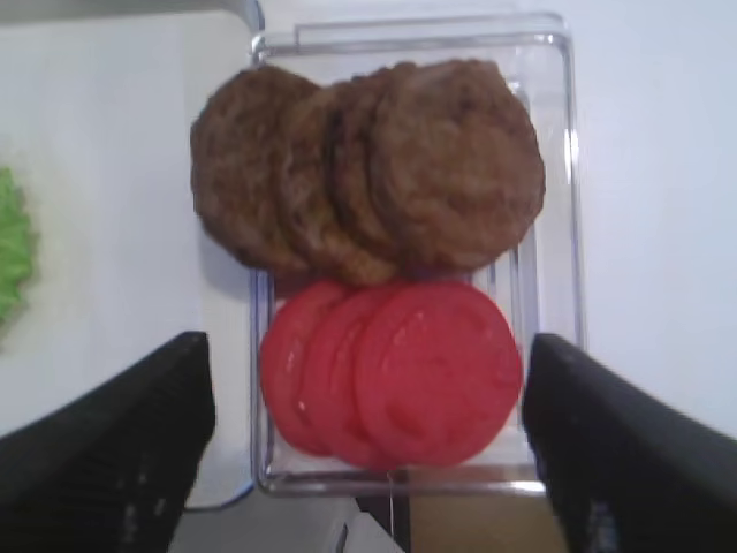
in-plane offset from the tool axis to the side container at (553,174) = right: 8.8 cm; up: 0.7 cm
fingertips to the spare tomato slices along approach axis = 9.1 cm
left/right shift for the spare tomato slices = right: 1.2 cm
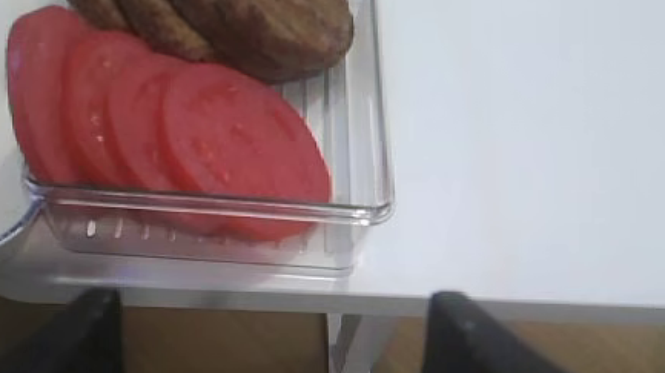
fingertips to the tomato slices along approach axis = 16.4 cm
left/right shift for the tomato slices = left: 4.0 cm
